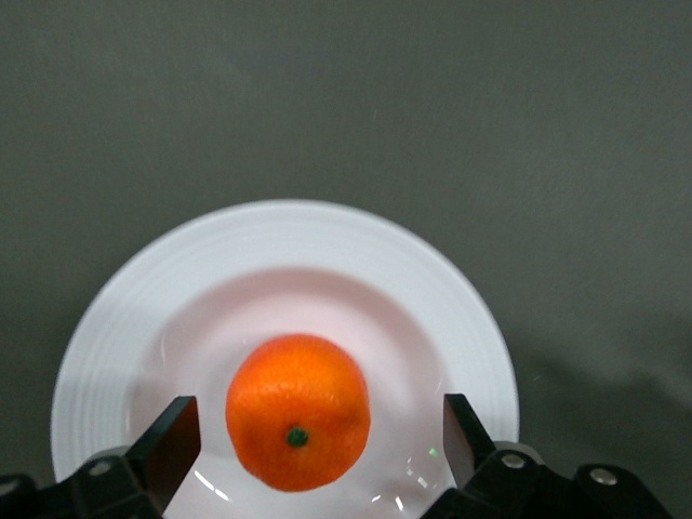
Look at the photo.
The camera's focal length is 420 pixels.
The orange at (296, 413) further away than the surface at (497, 500)? Yes or no?
Answer:
Yes.
i need the depth for the surface at (285, 385)
In inches, please.
Answer:
6.9 in.
Is the surface at (56, 347) at less than 19 in from the camera? Yes or no?
Answer:
Yes.
Is the distance from the camera to the surface at (45, 97) smaller than the distance from the camera to the surface at (266, 371)? Yes or no?
Answer:
No.
What's the depth to the surface at (598, 401), in inches?
Answer:
9.3 in.
What's the depth to the surface at (621, 40), in inches?
Answer:
9.0 in.
